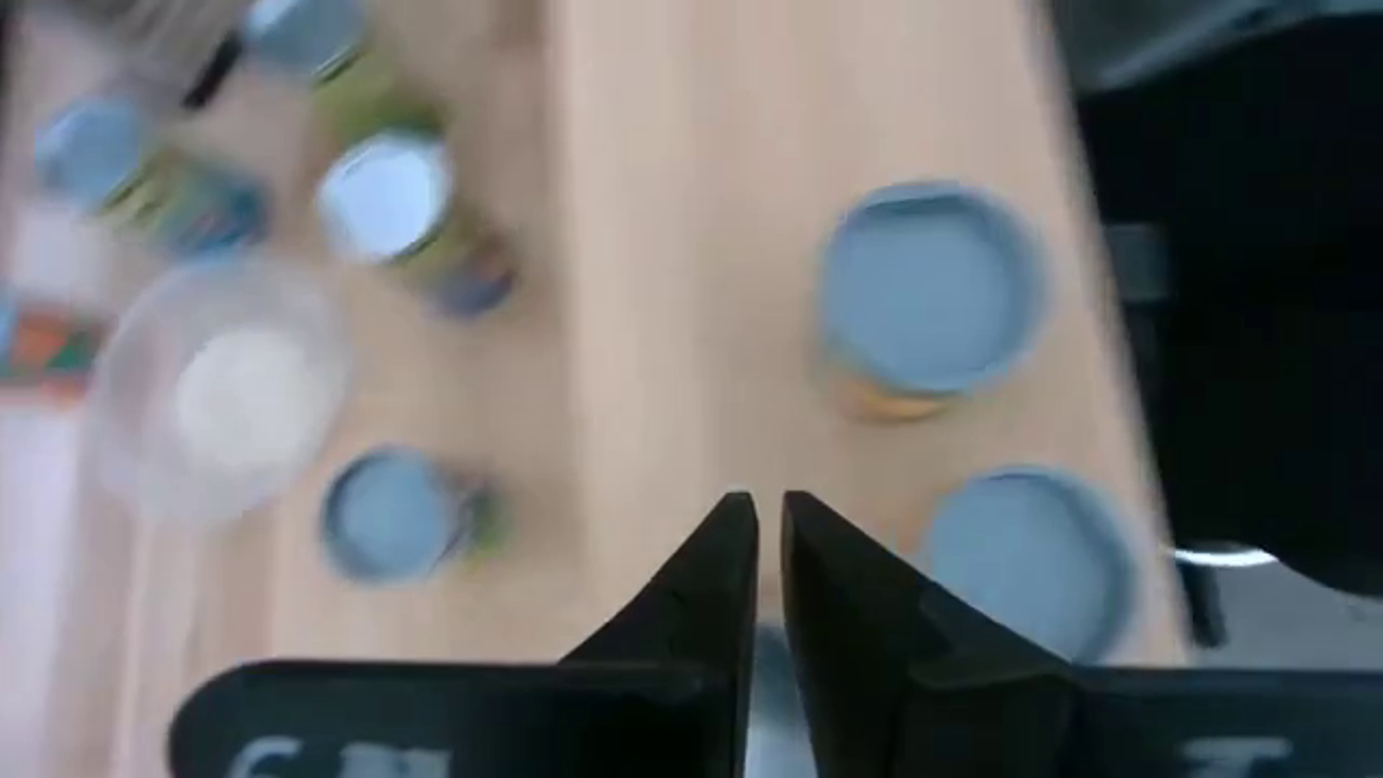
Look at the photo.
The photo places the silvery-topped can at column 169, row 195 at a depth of 40.5 centimetres.
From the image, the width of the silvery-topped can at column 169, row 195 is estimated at 5.6 centimetres.
